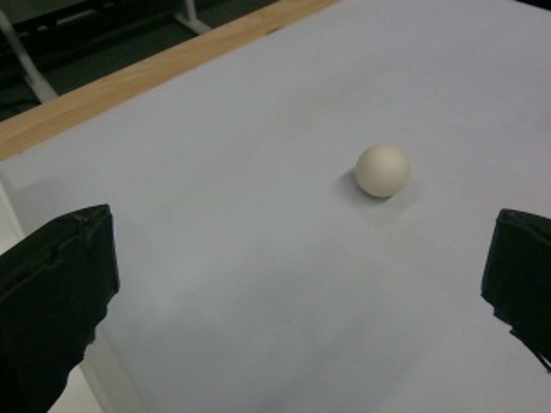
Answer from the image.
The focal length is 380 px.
Question: From the camera's point of view, is the surface at column 47, row 74 or the ball at column 381, row 171 farther away? Answer in a sentence.
Answer: It's the surface at column 47, row 74.

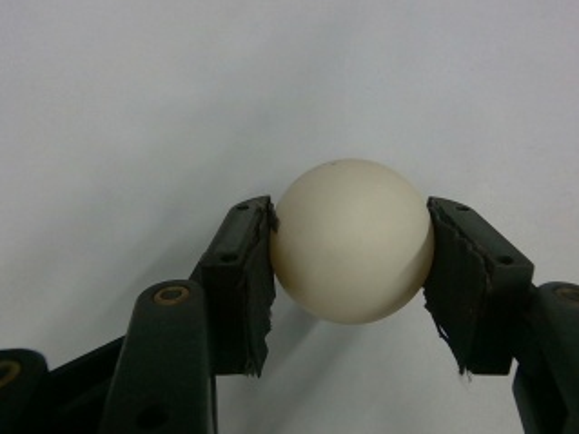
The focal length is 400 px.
Question: From the camera's point of view, is the surface at column 46, row 286 or the cream-white ball at column 349, row 240 farther away? Answer in a sentence.
Answer: It's the surface at column 46, row 286.

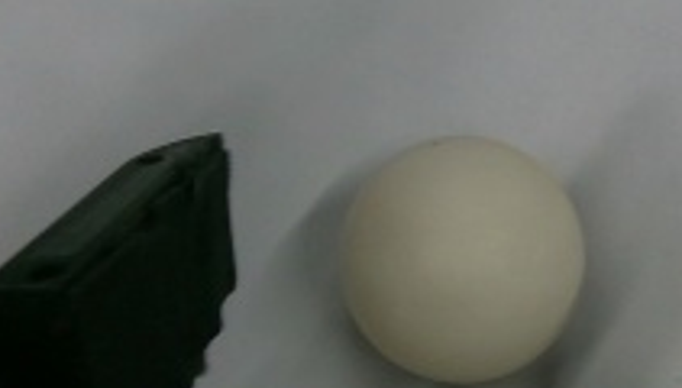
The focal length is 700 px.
Question: From the camera's point of view, is the surface at column 27, row 134 or the small white ball at column 463, row 257 farther away? Answer in a sentence.
Answer: It's the surface at column 27, row 134.

